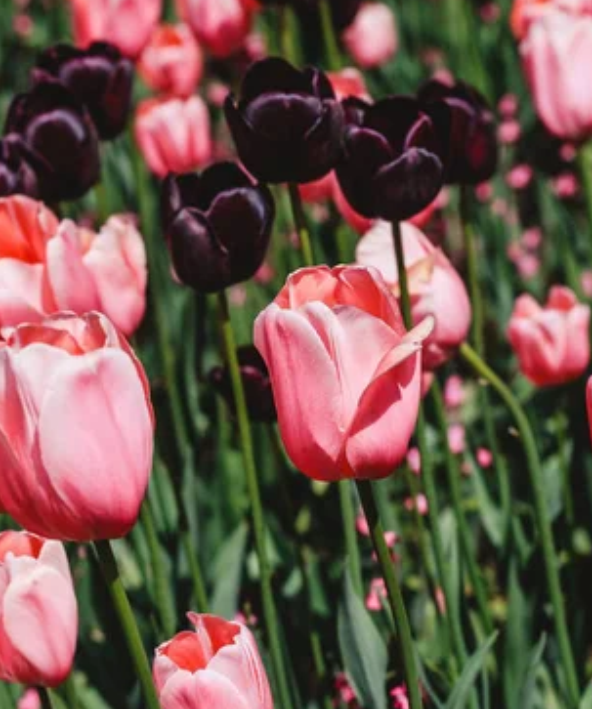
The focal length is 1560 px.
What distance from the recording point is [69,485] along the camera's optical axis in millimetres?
1241

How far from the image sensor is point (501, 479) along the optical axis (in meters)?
2.57

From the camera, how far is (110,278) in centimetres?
203

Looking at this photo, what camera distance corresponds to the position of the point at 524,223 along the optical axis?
4.87 m

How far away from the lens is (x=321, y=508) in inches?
108

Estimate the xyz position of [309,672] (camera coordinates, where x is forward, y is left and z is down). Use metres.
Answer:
(2.53, -0.02, 0.52)

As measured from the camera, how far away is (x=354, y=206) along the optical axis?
1.87 metres

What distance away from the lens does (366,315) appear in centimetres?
133

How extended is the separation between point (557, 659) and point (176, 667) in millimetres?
1049

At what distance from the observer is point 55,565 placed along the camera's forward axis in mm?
1651

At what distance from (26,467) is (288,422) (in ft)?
0.81

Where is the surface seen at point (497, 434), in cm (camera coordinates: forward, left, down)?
(292, -38, 15)

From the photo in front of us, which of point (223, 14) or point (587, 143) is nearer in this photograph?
point (587, 143)

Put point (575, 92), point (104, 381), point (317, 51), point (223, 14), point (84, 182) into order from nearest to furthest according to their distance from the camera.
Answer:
1. point (104, 381)
2. point (84, 182)
3. point (575, 92)
4. point (223, 14)
5. point (317, 51)

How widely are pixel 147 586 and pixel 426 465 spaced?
1.95 ft

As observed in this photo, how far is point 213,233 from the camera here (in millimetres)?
1830

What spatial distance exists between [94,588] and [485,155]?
92cm

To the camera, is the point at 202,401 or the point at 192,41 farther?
the point at 192,41

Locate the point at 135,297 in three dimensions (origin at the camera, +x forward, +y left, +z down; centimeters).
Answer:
(207, 21, -8)

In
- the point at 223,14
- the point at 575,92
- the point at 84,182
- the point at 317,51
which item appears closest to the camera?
the point at 84,182

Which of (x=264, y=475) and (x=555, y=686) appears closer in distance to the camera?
(x=555, y=686)

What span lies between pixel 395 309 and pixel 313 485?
4.49 ft

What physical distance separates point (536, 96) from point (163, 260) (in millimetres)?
1229
